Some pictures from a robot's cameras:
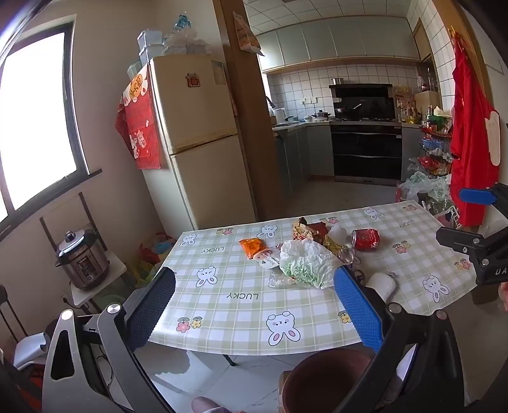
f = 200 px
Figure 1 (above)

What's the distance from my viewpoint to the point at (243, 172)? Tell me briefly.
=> 1225 mm, roughly.
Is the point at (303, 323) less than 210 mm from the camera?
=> No
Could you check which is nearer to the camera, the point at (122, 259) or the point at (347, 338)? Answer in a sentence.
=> That's the point at (347, 338).
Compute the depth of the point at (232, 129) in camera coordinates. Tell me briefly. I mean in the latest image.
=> Roughly 1075 mm.
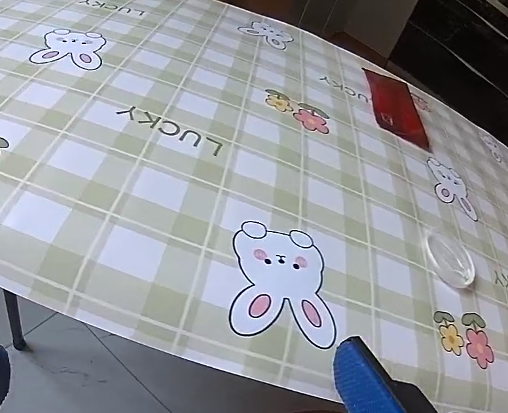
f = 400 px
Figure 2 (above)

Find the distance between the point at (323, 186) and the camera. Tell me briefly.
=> Maybe 356 mm.
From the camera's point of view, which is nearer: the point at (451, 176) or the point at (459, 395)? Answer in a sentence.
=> The point at (459, 395) is nearer the lens.
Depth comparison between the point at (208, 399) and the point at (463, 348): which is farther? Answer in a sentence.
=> I'd go with the point at (208, 399).
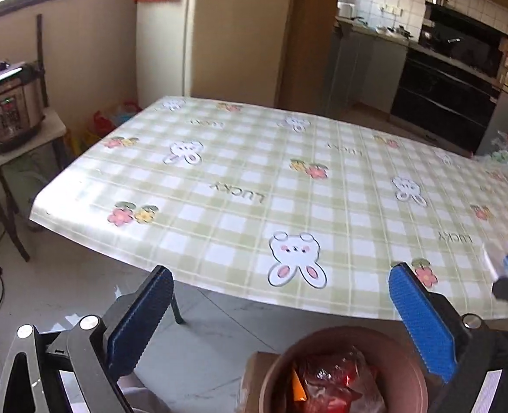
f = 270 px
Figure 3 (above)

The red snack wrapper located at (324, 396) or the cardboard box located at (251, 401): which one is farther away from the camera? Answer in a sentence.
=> The cardboard box is the more distant one.
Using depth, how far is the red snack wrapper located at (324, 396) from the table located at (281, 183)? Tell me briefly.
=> Best guess: 360 mm.
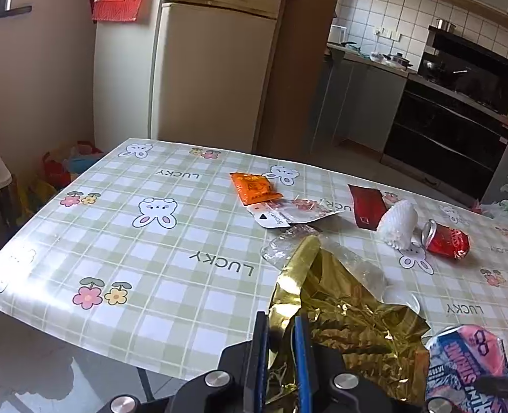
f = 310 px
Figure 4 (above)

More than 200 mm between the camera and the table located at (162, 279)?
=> Yes
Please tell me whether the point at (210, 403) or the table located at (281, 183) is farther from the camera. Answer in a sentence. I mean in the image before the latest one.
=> My answer is the point at (210, 403).
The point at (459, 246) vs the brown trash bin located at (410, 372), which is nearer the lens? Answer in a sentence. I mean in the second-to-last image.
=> The brown trash bin located at (410, 372) is closer.
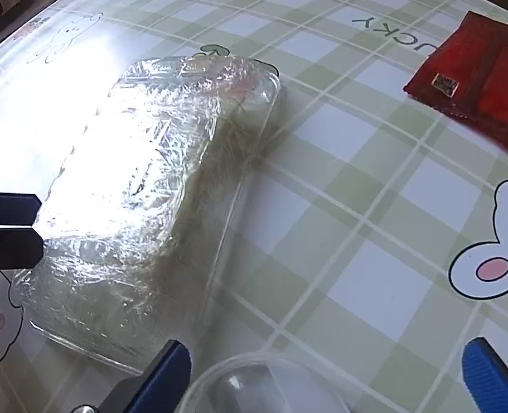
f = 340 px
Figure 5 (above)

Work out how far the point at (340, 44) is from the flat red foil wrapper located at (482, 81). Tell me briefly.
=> Just about 103 mm.
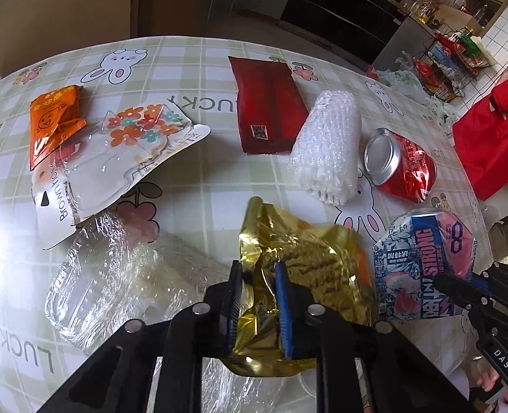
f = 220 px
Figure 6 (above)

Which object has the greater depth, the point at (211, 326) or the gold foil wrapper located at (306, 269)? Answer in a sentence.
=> The gold foil wrapper located at (306, 269) is the more distant one.
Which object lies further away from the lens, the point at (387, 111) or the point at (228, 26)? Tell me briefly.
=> The point at (228, 26).
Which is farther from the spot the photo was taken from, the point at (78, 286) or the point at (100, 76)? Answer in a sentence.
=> The point at (100, 76) is the more distant one.
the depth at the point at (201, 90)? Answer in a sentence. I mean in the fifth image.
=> It's 194 mm away.
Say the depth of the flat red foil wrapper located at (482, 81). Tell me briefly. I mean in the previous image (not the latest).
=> Around 178 mm.
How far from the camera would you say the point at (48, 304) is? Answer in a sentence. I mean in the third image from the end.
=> The depth is 322 mm.
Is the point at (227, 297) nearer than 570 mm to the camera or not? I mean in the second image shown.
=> Yes
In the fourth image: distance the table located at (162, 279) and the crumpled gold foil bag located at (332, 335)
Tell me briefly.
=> approx 318 mm
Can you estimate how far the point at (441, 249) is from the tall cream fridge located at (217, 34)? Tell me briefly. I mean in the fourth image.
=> About 806 mm apart.
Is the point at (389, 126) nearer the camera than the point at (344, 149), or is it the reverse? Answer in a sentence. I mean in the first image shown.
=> The point at (389, 126) is the nearer one.
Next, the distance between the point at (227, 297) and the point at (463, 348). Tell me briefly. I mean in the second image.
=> approx 211 mm
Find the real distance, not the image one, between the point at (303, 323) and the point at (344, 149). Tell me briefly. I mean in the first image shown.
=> Somewhere around 2236 mm.
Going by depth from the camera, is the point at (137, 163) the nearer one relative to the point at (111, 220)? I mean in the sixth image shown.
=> No
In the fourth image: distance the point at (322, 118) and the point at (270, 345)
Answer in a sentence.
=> I get 1867 mm.
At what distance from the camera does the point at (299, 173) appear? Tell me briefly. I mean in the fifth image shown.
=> 168 mm.
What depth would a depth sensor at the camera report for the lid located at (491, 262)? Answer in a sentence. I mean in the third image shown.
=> The camera is 344 mm from the lid located at (491, 262).
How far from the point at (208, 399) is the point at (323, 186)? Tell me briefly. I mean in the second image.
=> Roughly 494 mm in a straight line.
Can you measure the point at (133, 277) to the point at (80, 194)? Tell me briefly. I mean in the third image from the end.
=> Roughly 262 mm in a straight line.
